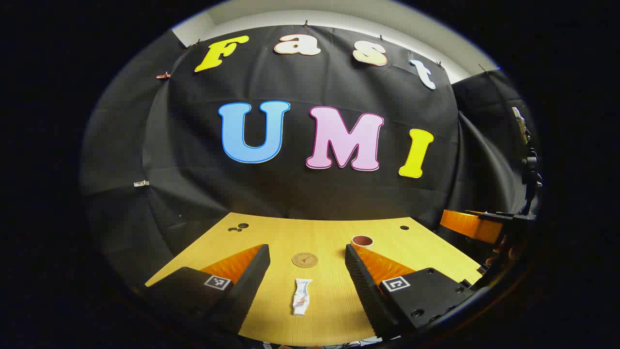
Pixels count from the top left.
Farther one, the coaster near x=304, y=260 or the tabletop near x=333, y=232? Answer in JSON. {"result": "tabletop"}
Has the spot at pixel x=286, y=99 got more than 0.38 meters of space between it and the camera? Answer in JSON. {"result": true}
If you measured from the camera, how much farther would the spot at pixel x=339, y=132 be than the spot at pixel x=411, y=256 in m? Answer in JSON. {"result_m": 0.221}
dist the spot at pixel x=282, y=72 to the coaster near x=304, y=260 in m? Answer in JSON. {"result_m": 0.933}
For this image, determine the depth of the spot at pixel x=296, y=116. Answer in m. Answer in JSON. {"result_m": 0.653}
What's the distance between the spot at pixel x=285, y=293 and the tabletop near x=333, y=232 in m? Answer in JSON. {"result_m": 0.423}
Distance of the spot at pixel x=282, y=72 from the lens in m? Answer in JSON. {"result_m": 0.596}
